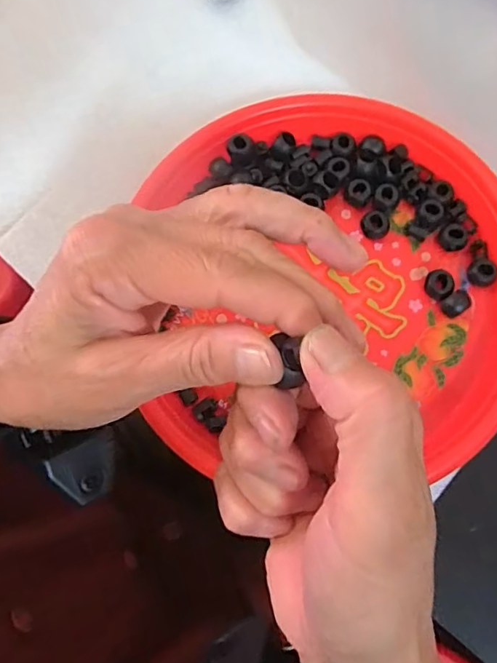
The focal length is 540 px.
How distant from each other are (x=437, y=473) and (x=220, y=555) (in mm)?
182

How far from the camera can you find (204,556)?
388mm

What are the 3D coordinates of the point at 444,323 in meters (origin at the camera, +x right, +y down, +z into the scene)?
(0.122, -0.006, 0.313)

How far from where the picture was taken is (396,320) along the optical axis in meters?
0.317

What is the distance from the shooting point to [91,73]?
38.7 cm

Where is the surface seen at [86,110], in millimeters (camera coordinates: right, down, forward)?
(-107, -154, 380)

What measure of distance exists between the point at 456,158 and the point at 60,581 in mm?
332

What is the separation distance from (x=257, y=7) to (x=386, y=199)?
0.591 feet

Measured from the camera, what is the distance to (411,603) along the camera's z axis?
15.2cm

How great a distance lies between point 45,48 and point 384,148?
0.254 metres

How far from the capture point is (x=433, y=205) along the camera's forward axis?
1.052 ft

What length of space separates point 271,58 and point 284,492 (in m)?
0.308

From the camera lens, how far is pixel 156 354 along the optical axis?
17.3 centimetres

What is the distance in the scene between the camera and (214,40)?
38.4cm

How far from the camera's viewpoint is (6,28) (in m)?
0.395

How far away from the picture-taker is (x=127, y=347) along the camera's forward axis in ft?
0.577

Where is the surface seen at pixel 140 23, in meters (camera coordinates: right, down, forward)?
(-0.074, -0.225, 0.392)
